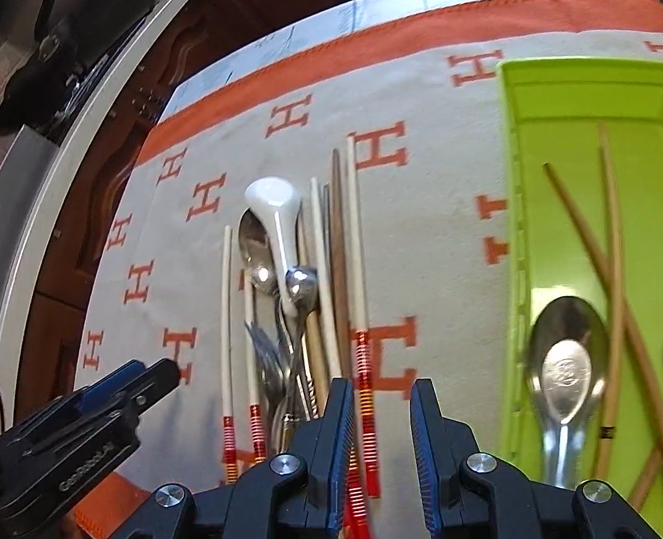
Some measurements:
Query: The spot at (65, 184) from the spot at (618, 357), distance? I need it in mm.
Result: 672 mm or so.
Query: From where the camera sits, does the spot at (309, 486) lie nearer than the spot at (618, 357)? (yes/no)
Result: yes
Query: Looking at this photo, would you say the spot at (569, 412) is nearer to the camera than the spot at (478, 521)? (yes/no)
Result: no
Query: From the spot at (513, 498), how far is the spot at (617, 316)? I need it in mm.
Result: About 123 mm apart.
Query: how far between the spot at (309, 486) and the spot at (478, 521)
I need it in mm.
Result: Approximately 37 mm.
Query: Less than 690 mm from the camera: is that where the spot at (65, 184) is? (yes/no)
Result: yes
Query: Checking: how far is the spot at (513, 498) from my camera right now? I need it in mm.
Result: Close to 59 mm.
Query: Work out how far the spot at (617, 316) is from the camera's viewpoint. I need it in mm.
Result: Roughly 135 mm from the viewpoint.
